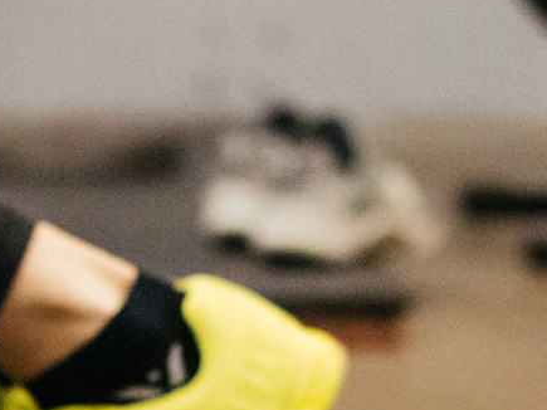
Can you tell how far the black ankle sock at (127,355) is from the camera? 1.4 metres
